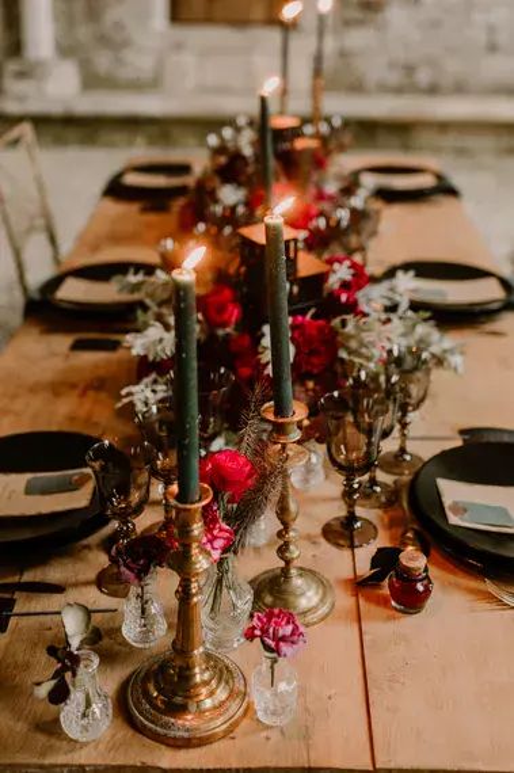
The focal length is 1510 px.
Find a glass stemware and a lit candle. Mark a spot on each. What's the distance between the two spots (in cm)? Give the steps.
Glass stemware: pixel (353, 454), depth ≈ 175.3 cm
Lit candle: pixel (187, 374), depth ≈ 135.8 cm
Offset across the image ≈ 19.6 cm
Depth offset = 175.3 - 135.8 = 39.5 cm
Total distance = √(offset across the image² + depth offset²) = √(19.6² + 39.5²) = 44.1 cm
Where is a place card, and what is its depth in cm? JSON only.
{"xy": [457, 290], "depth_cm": 255.6}
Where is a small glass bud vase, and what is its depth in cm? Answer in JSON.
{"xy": [225, 605], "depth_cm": 161.7}
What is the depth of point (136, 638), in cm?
161.7
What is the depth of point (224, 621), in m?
1.615
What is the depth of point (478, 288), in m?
2.565
